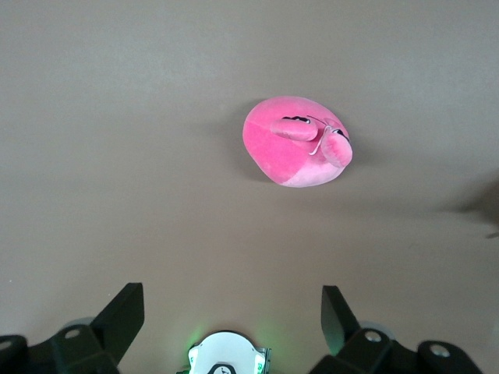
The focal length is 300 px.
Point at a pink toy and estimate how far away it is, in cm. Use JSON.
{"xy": [295, 138], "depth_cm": 39.6}
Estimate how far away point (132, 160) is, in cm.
60.3
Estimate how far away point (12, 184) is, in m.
0.632
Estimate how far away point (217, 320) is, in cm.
69.6
